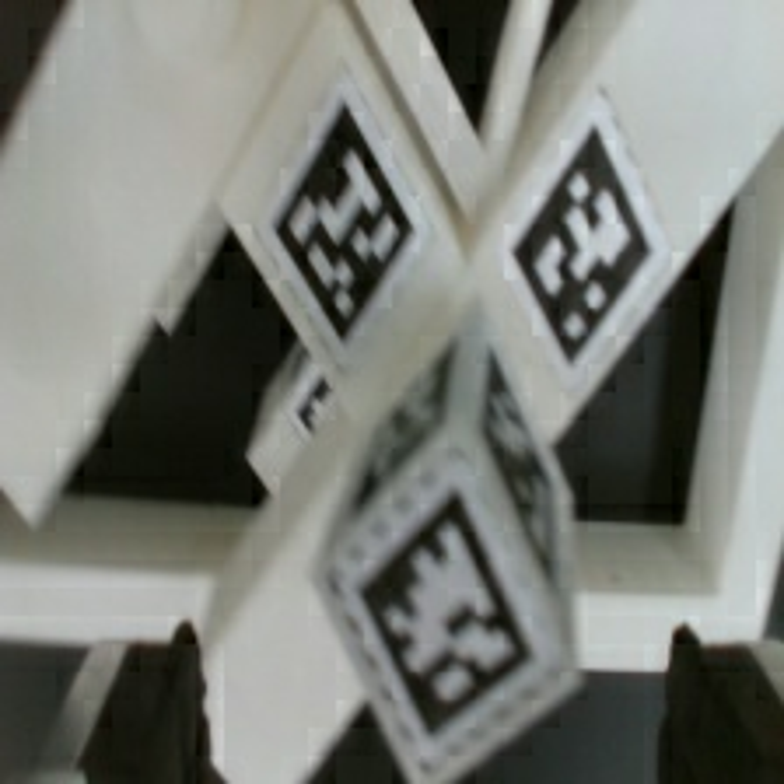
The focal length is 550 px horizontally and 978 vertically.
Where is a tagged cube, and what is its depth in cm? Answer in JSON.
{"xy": [446, 568], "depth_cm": 8.7}
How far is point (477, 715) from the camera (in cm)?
9.1
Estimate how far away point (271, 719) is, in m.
0.141
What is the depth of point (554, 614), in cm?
8.7
